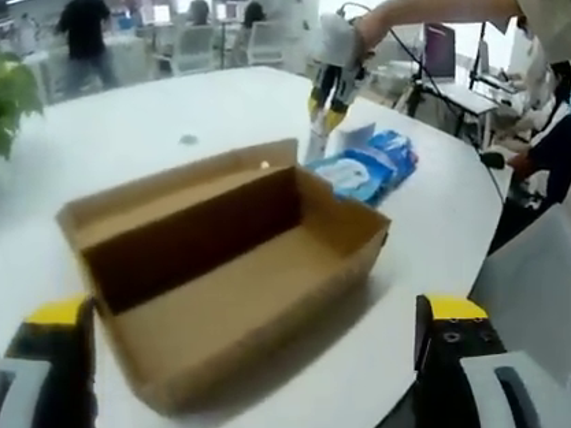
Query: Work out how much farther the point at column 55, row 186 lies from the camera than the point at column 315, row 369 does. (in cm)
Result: 15.5
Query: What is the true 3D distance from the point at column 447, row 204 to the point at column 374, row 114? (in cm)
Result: 47.1
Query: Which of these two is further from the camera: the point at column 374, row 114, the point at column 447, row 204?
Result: point at column 374, row 114
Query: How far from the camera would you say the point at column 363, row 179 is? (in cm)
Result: 47.4
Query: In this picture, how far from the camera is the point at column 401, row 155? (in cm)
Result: 54.1
